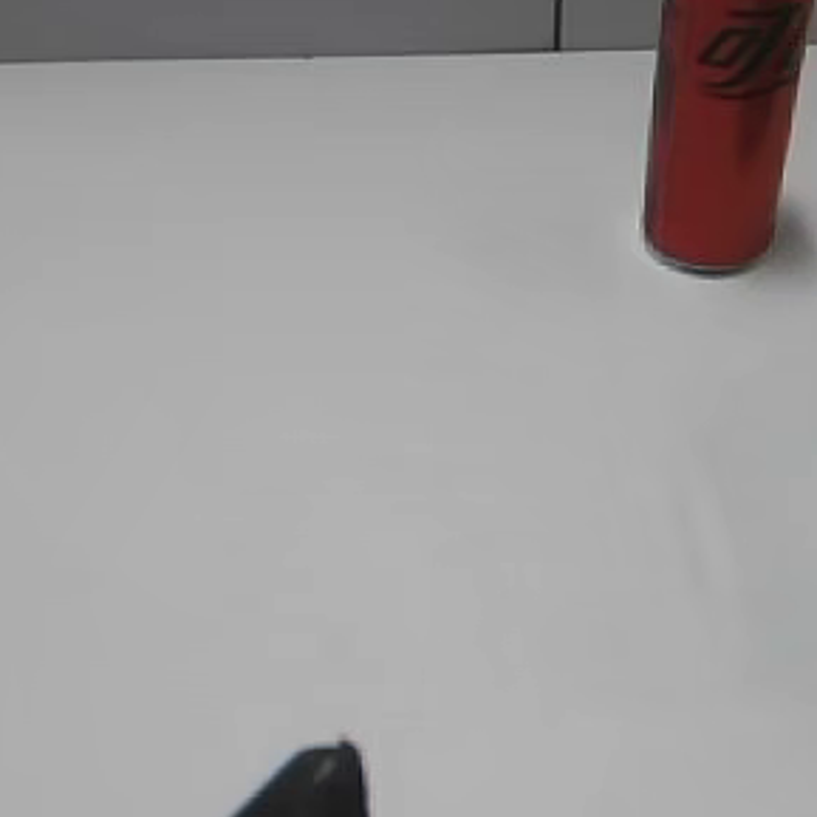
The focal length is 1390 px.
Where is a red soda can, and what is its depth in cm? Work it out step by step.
Location: (733, 74)
Opposite edges: (658, 65), (798, 82)
Apparent size = √((798 - 658)² + (82 - 65)²) = 141 px
Real size ≈ 5.1 cm
Depth = focal length · real size / apparent size = 1390 · 5.1 / 141 = 50.3 cm
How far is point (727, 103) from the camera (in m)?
0.501
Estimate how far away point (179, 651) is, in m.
0.411
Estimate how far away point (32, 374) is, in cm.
49.1
